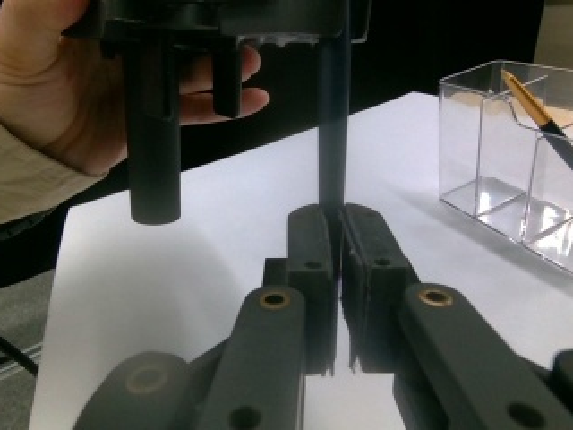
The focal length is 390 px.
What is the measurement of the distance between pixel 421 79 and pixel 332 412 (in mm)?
1038

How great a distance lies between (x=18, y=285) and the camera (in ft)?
4.80

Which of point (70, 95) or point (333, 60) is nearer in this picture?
point (333, 60)

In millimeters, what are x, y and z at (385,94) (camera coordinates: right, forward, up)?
(267, 1034, 324)

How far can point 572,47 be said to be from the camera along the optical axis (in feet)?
4.24

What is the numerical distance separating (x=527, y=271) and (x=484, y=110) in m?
0.11

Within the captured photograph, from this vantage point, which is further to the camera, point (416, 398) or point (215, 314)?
point (215, 314)

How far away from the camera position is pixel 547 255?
243mm

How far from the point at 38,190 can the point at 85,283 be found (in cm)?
16.0

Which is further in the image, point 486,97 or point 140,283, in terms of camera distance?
point 140,283

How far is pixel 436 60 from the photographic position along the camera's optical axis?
3.413 ft

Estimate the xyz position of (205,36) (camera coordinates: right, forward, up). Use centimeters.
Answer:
(-3.0, 14.6, 6.7)

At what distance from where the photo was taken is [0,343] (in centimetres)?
42.9

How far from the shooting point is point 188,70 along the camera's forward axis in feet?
0.56

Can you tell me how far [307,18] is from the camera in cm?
8.6

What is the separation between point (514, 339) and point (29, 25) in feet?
0.84

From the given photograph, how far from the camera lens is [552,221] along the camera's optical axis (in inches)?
9.01

